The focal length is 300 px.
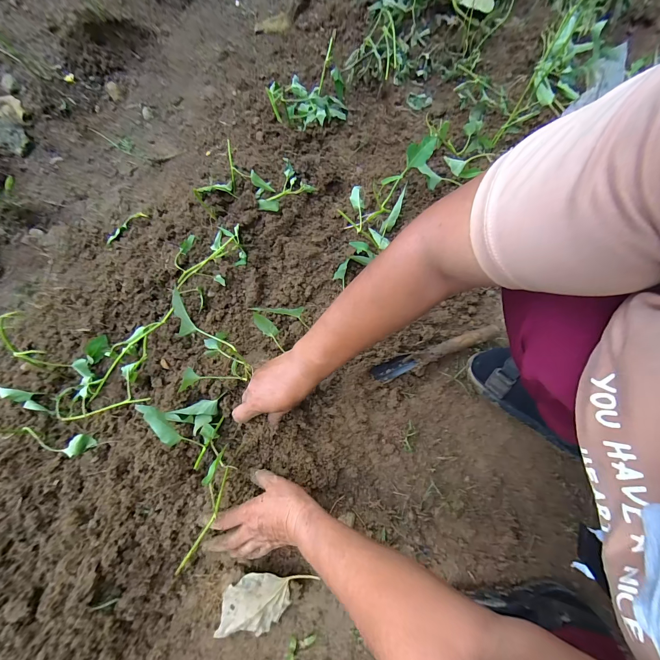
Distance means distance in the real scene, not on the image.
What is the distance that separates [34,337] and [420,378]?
0.743 meters

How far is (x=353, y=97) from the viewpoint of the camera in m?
0.787

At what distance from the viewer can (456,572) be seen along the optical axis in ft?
1.526

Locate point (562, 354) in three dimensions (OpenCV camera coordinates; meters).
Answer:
(0.187, 0.019, 0.241)

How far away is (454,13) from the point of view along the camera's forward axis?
2.389ft

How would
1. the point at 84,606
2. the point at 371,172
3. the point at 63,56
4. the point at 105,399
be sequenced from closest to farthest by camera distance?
the point at 84,606
the point at 105,399
the point at 371,172
the point at 63,56

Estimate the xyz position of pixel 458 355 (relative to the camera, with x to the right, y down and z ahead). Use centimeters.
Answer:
(23.4, 4.5, 54.6)

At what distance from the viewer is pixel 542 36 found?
0.725 metres

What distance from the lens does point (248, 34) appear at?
3.115 ft

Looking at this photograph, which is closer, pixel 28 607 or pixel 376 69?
pixel 28 607

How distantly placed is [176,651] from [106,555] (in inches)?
6.48

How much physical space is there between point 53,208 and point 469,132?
38.51 inches

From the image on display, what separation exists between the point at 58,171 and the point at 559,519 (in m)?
1.331

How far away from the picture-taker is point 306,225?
607 millimetres

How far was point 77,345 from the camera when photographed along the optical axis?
0.541m

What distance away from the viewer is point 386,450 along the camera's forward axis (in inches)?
19.48

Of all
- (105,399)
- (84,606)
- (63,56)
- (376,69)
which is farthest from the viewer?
(63,56)

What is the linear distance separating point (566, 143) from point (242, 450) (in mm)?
501

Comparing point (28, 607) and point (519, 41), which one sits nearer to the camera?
point (28, 607)

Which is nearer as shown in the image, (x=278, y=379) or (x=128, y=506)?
(x=278, y=379)

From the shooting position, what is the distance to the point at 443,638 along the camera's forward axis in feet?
0.700

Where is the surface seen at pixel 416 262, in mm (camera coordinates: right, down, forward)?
(76, -59, 264)

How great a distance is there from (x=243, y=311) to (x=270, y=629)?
0.481 metres
